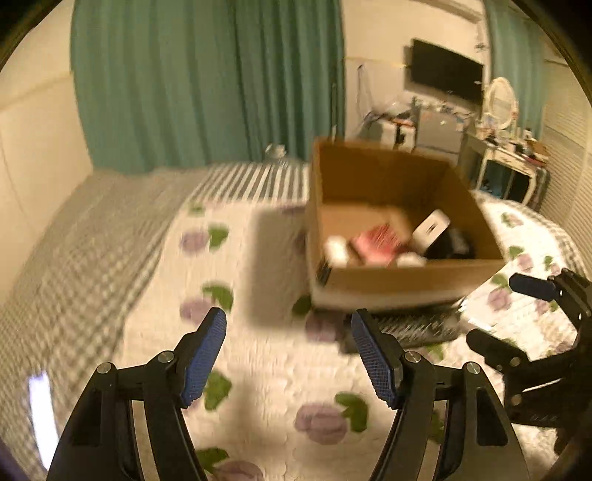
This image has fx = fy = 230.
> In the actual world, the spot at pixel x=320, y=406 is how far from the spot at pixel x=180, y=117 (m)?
Roughly 1.410 m
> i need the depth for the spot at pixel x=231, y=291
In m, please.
Roughly 0.260 m
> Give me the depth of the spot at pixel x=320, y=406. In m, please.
Roughly 0.173 m
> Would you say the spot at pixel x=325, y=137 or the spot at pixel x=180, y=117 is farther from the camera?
The spot at pixel x=325, y=137
